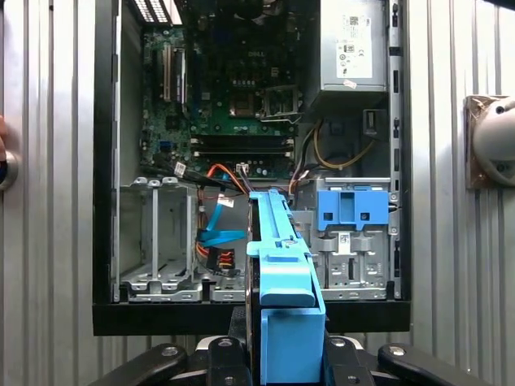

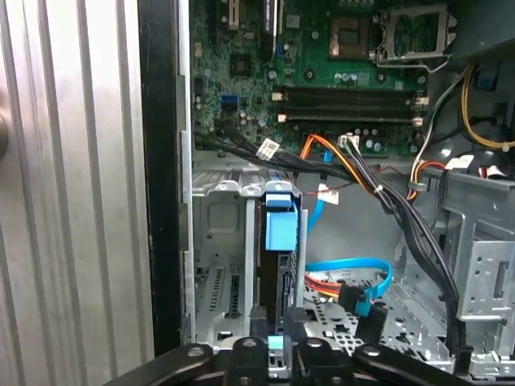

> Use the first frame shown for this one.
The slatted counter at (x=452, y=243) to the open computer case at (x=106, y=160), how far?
Roughly 54.9 cm in a straight line.
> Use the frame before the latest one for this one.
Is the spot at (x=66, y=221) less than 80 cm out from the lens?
yep
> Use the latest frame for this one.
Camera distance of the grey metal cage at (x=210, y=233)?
About 37.6 cm.
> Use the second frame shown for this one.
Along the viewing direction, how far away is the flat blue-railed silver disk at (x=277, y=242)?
21.9 cm or so.
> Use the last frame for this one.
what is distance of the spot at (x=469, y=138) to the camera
The spot at (x=469, y=138) sits about 32.3 cm away.
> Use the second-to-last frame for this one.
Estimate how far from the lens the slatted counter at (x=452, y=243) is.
Approximately 54.7 cm.
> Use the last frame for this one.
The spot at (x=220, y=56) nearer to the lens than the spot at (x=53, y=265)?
yep
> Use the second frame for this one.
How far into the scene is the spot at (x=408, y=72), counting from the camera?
Estimated at 33.5 cm.
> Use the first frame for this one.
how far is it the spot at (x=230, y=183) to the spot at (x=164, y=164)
About 9.7 cm apart.
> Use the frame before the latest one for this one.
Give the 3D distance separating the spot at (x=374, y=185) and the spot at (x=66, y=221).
I get 47.6 cm.
